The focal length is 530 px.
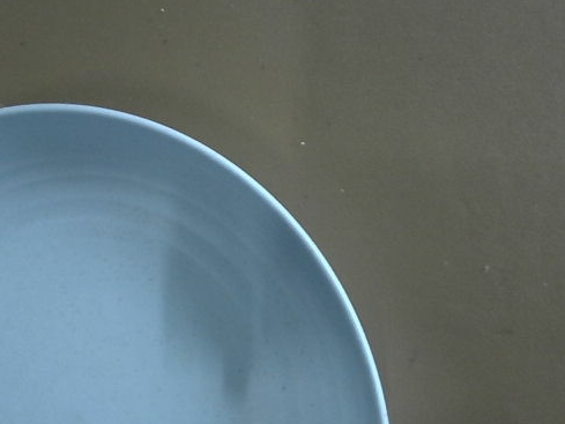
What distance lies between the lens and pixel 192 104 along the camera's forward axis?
201 mm

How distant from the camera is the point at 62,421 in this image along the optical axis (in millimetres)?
201

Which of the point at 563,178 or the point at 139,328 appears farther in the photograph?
the point at 139,328

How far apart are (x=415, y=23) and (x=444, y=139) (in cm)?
4.3

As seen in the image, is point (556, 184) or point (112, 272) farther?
point (112, 272)

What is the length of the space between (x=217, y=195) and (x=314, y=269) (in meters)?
0.041

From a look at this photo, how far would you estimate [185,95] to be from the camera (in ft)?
0.661

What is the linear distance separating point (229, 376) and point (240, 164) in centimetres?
7.5

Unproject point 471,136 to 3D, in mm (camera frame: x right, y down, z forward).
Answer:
(66, -26, 182)

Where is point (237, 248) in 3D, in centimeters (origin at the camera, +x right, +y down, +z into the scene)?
(-1.5, 1.3, 18.4)

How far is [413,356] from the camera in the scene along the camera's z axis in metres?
0.185

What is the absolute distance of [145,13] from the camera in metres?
0.204

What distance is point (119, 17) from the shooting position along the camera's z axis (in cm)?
20.6

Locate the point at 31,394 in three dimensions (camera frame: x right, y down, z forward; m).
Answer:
(-0.092, 0.067, 0.203)

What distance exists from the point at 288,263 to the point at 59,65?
122 millimetres

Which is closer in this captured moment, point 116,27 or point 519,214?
point 519,214

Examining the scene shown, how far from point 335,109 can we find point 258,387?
0.333ft

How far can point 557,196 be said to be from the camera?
17.7cm

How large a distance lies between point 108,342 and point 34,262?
4.0cm

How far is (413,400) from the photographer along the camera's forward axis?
18.5 centimetres

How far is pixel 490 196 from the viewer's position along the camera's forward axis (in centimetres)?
18.1
